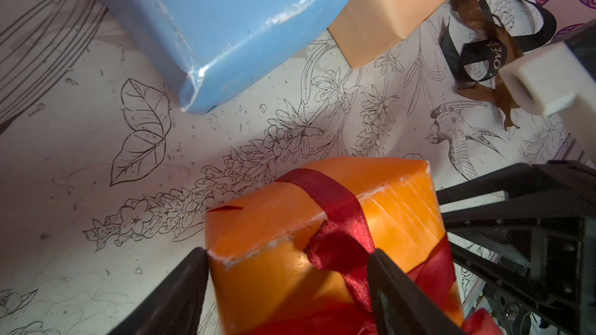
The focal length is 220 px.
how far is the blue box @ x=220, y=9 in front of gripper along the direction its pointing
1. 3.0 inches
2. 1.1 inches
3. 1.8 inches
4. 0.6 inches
3
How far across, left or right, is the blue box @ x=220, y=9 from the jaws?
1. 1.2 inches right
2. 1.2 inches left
2
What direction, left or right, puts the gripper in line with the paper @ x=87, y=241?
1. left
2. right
1
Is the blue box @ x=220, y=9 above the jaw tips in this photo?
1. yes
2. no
1
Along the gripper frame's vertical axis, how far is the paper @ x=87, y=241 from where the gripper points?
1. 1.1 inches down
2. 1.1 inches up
1
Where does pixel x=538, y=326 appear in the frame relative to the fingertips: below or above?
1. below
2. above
1
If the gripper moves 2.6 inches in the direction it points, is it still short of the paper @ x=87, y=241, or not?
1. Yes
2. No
2
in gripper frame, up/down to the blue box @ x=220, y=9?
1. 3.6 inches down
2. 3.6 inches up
2
